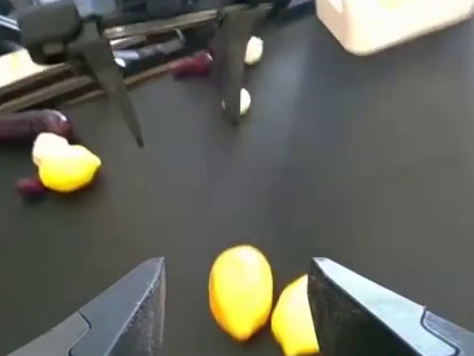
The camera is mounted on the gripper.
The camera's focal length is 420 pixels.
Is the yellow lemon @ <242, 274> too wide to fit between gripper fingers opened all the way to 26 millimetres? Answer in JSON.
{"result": true}
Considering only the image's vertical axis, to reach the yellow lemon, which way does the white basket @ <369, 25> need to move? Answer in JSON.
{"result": "down"}
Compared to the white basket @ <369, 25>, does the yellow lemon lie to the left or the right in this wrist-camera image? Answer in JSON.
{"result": "left"}
